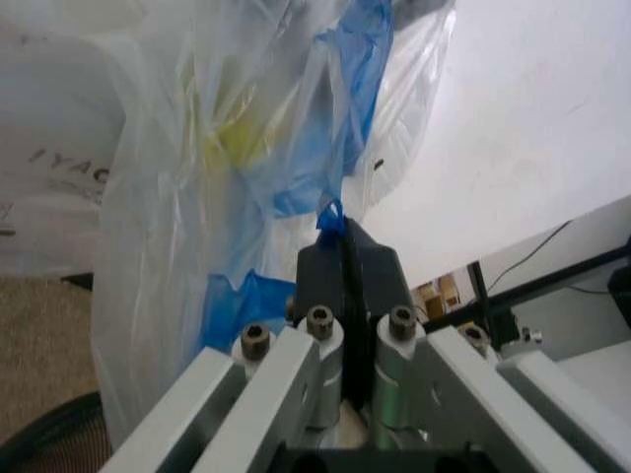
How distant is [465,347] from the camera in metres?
0.073

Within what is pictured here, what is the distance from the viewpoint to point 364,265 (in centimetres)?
11.0

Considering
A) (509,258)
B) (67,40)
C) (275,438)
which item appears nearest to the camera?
(275,438)

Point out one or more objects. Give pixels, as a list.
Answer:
- garbage bag (295, 148)

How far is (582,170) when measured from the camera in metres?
0.490

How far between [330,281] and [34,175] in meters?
0.274

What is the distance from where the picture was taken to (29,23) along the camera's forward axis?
190mm

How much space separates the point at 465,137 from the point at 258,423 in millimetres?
417

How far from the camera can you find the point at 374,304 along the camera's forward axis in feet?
0.317

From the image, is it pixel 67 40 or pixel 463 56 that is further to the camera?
pixel 463 56

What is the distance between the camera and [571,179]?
19.74 inches

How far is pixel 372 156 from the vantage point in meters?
0.334

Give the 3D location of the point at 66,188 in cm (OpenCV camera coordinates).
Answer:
(-21.1, -3.2, 26.9)

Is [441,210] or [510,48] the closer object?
[510,48]

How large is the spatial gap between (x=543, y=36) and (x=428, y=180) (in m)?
0.173

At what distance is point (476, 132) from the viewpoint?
40.2 cm

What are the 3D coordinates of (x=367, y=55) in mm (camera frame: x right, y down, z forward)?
(26, -68, 158)

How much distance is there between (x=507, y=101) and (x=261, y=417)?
420 millimetres
